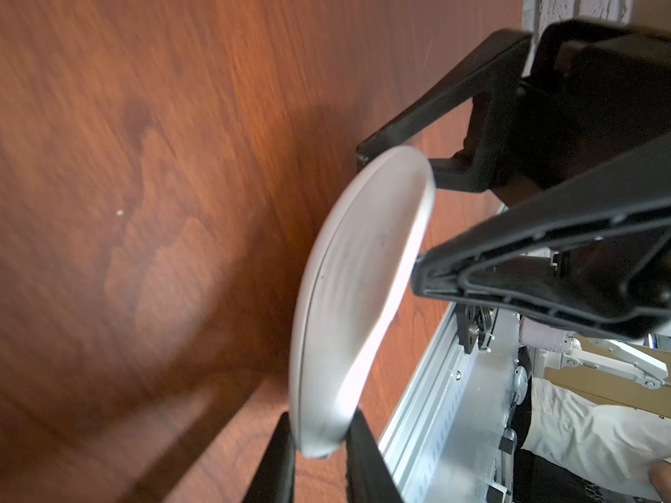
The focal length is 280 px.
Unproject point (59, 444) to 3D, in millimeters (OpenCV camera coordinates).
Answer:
(-65, 42, 62)

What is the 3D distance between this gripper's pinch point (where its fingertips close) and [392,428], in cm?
13.7

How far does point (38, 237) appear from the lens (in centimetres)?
5.8

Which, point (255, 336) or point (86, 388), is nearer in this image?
point (86, 388)

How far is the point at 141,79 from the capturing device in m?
0.070

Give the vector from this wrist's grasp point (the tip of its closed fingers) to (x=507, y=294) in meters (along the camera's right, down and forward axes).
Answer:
(0.064, -0.038, 0.007)

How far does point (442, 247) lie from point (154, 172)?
87 mm

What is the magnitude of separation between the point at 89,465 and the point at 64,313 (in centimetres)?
3.7

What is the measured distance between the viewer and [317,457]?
0.070 m

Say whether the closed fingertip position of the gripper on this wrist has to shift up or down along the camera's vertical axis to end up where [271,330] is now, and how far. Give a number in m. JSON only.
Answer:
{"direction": "up", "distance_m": 0.023}

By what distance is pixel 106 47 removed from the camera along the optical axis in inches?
2.53

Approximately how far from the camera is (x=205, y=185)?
85 mm

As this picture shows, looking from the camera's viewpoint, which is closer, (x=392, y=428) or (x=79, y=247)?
(x=79, y=247)

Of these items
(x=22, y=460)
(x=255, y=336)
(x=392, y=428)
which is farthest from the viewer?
(x=392, y=428)

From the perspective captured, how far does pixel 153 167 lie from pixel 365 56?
4.53 inches

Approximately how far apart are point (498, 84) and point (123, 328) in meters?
0.159

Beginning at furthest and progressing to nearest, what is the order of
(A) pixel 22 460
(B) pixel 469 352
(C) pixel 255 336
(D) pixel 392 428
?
(B) pixel 469 352, (D) pixel 392 428, (C) pixel 255 336, (A) pixel 22 460

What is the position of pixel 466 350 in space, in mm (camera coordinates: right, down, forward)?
(144, 103, 316)

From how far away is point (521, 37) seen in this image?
0.379ft

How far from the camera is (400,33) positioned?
0.166 m

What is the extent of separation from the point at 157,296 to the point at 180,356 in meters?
0.019

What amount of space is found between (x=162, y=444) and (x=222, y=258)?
0.054 meters

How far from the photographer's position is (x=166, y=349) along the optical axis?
3.11 inches

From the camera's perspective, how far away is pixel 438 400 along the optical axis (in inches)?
10.85

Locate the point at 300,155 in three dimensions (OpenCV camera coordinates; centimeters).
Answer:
(-1.4, -3.6, 11.3)

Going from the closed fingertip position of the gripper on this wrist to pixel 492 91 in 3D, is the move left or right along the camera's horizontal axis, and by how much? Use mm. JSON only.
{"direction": "right", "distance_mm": 71}

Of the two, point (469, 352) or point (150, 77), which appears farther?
point (469, 352)
